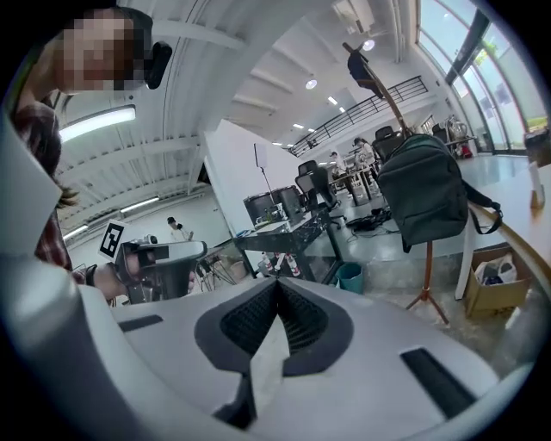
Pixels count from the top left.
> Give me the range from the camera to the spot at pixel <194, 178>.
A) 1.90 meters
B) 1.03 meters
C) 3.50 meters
C
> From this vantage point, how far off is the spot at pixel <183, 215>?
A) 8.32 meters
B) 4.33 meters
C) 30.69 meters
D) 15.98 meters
B
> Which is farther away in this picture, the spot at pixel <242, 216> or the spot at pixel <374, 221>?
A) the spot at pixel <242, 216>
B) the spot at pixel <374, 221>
A
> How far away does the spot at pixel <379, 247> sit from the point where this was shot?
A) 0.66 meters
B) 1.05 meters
B
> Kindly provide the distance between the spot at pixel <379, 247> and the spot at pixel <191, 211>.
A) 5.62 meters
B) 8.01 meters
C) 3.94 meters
A
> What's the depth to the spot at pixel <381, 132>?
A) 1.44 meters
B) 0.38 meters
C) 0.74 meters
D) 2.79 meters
A
